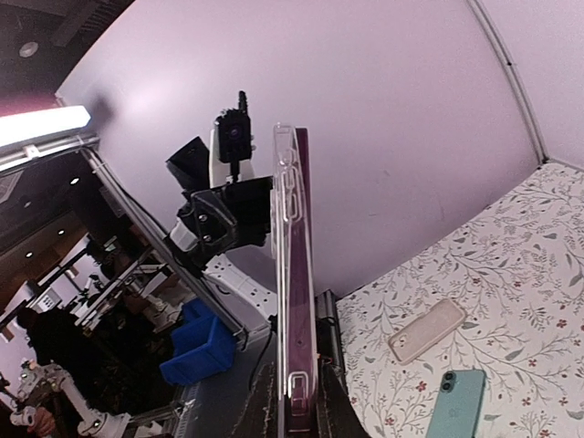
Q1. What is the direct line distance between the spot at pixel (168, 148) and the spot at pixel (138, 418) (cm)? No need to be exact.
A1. 86 cm

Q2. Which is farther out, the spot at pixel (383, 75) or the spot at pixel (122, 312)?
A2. The spot at pixel (122, 312)

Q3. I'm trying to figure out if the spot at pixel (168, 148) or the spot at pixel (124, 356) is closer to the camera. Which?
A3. The spot at pixel (168, 148)

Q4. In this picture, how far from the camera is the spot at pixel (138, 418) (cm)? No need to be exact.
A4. 79 cm

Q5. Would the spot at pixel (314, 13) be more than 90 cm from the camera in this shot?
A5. No

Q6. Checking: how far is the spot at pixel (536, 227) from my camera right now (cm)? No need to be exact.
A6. 51 cm

